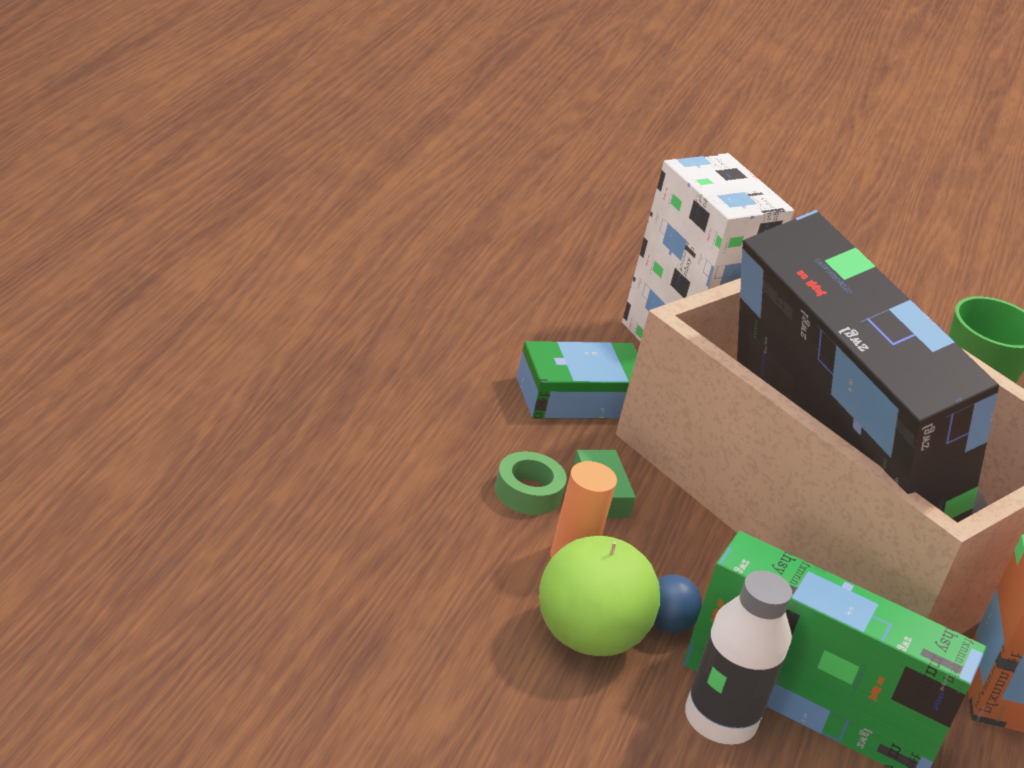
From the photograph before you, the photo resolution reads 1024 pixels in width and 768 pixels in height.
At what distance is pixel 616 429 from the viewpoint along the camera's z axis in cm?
132.8

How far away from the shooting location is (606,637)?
42.29 inches

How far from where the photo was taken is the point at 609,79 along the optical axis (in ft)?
6.13

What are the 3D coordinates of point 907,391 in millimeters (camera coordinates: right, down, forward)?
(261, 5, 1087)

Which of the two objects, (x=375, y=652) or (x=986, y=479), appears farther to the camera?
(x=986, y=479)

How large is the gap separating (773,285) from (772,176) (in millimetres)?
586

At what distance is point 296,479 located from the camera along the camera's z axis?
1.21 metres

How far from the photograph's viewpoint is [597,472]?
3.783 feet

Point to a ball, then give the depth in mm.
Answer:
[677,604], 1121 mm

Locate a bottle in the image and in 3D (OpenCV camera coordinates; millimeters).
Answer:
[741, 661], at (143, 173, 1028)

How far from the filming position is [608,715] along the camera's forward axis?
107.1 cm

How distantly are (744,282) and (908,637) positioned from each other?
0.31 meters

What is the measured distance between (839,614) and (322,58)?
38.50 inches

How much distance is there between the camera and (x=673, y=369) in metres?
1.25

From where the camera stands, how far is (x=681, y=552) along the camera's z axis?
1.22 meters

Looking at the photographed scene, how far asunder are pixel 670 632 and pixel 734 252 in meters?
0.35

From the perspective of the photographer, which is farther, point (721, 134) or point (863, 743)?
point (721, 134)

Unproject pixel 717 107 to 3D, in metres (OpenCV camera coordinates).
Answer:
(0.232, -0.312, 1.861)
